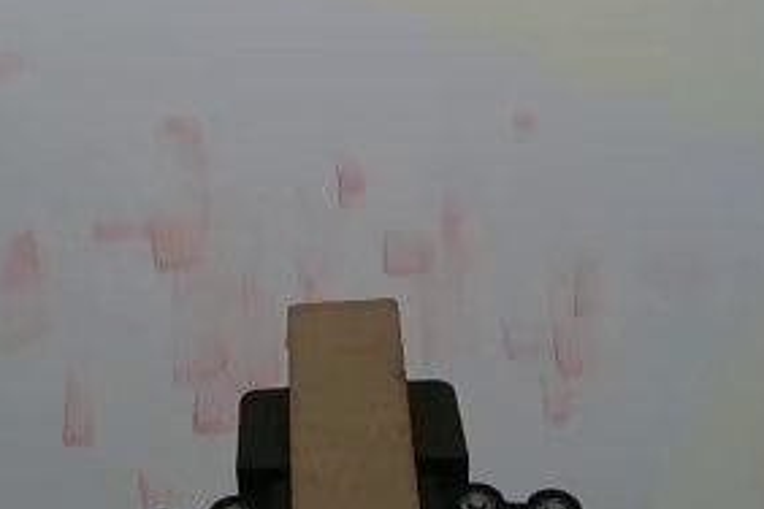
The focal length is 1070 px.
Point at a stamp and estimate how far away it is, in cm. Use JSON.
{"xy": [350, 464], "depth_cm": 14.7}
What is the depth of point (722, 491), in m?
0.232
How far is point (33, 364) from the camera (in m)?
0.266
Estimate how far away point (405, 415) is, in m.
0.151
